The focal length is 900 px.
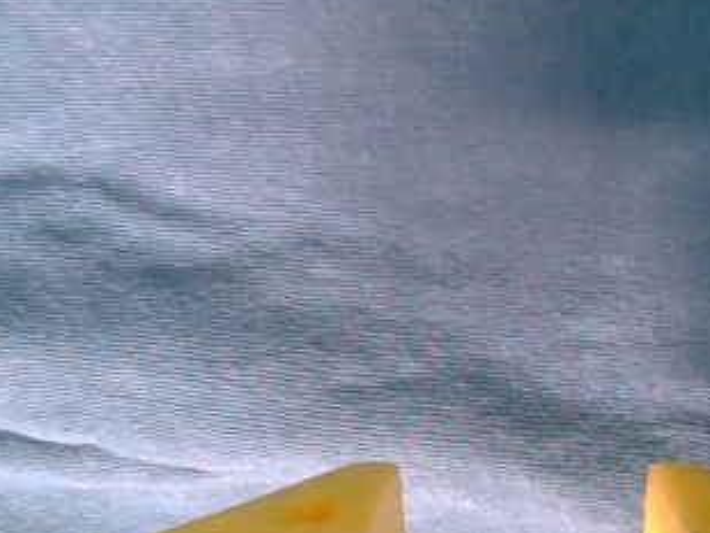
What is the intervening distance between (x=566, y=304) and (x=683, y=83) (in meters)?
0.032

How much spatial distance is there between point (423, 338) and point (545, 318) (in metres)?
0.017

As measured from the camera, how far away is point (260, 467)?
14.5 cm

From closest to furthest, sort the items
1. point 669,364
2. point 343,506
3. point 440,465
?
1. point 343,506
2. point 669,364
3. point 440,465

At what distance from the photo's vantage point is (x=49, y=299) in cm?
14.5

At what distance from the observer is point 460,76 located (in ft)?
0.327

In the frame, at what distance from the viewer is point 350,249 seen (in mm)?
118

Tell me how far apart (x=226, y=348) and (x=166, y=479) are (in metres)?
0.033

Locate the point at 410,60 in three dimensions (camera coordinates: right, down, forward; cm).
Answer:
(0.6, -2.3, 10.1)

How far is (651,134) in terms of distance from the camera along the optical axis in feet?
0.306

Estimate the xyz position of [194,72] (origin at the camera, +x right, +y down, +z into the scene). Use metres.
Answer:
(-0.020, -0.024, 0.115)

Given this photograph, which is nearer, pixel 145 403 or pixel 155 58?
pixel 155 58

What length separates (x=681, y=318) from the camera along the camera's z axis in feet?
0.338

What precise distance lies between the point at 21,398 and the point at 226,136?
2.61 inches

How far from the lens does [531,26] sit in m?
0.093

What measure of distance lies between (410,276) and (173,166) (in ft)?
0.114

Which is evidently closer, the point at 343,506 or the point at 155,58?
the point at 343,506

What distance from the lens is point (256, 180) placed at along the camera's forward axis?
0.119 m

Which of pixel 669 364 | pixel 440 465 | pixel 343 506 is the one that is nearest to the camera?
pixel 343 506

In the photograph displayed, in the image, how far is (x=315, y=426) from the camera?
13.6 cm

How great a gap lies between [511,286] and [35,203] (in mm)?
70

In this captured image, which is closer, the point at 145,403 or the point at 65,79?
the point at 65,79

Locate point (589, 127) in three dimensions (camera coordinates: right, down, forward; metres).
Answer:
(0.026, -0.015, 0.096)
